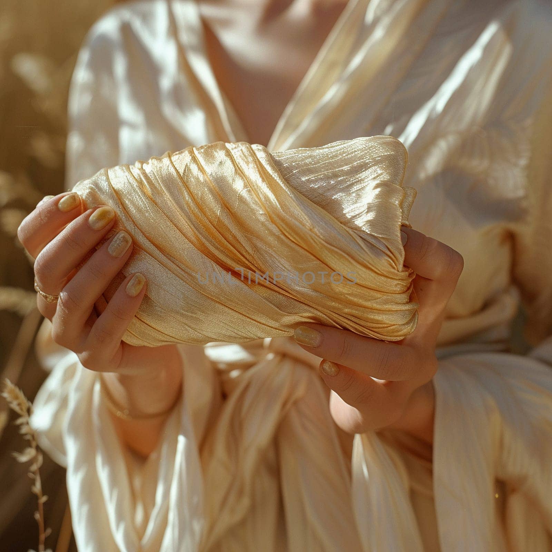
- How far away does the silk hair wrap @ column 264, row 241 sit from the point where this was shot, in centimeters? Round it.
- 58 centimetres
